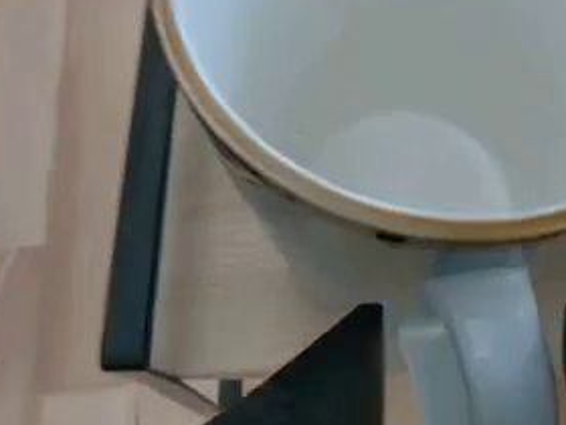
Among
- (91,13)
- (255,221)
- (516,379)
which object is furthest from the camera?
(91,13)

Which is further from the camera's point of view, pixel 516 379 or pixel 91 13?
pixel 91 13

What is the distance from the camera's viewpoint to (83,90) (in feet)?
1.378

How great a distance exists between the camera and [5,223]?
39.3 centimetres

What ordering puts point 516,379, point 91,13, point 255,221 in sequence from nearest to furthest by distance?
1. point 516,379
2. point 255,221
3. point 91,13

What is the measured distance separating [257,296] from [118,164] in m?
0.211

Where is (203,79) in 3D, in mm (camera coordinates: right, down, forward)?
(-11, -19, 97)

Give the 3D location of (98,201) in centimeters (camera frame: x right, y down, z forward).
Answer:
(-9.9, -0.6, 39.3)

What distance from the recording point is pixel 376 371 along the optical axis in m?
0.087

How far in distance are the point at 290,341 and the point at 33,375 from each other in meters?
0.203

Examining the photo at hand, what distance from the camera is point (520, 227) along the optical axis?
8.7 centimetres

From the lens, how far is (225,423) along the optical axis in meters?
0.068

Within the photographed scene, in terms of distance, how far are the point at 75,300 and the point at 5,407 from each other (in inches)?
2.35

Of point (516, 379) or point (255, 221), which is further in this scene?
point (255, 221)

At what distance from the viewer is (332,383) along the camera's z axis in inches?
2.95

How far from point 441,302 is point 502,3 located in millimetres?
61

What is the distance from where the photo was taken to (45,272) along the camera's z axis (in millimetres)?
380

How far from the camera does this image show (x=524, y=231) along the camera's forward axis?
0.284ft

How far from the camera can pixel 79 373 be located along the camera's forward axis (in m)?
0.359

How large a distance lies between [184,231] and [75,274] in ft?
0.572

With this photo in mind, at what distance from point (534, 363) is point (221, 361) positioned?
12.6cm

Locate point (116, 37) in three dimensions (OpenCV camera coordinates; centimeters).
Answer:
(-9.9, -10.8, 43.2)
